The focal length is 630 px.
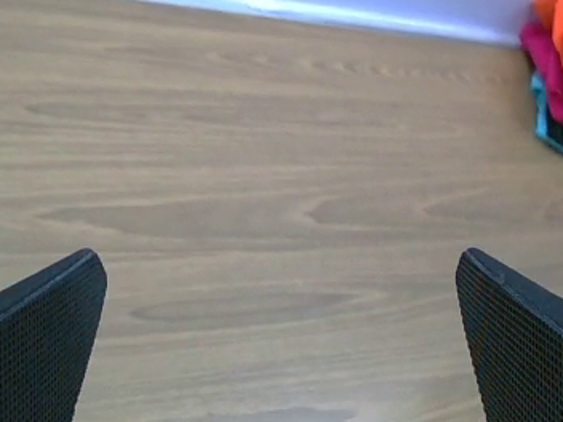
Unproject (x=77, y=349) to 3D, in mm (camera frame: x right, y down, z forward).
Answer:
(-43, 29, 136)

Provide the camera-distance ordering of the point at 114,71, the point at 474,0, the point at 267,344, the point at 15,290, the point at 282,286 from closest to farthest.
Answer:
the point at 15,290 → the point at 267,344 → the point at 282,286 → the point at 114,71 → the point at 474,0

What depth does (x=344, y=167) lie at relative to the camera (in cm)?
52.4

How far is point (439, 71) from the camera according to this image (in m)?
0.659

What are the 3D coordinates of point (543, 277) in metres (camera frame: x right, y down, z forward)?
(0.223, 0.056, 0.527)

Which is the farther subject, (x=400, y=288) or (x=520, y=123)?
(x=520, y=123)

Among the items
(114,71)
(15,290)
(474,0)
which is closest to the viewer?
(15,290)

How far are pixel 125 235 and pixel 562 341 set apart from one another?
0.356m

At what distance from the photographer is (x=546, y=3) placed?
0.718m

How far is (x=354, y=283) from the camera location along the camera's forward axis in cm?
45.5

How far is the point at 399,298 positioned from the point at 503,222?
0.493ft

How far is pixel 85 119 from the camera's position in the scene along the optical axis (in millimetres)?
462

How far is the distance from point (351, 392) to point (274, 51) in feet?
1.062

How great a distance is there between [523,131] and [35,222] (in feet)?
1.593

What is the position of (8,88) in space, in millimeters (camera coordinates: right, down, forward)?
(-197, -89, 454)

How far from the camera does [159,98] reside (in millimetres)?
498

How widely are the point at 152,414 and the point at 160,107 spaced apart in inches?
9.44

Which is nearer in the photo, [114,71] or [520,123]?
[114,71]

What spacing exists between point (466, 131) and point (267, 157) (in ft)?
0.740

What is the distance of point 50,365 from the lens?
122 millimetres

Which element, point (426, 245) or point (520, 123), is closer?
point (426, 245)

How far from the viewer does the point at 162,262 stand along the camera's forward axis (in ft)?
1.359

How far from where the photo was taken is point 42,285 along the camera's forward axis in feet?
0.397
